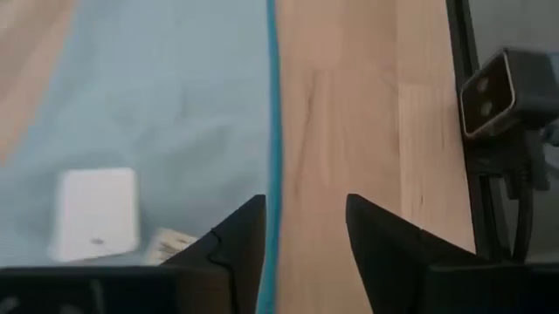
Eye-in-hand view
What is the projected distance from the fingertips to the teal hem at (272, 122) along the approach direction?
4.6 inches.
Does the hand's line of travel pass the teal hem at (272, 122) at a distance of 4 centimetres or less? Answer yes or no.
Yes.
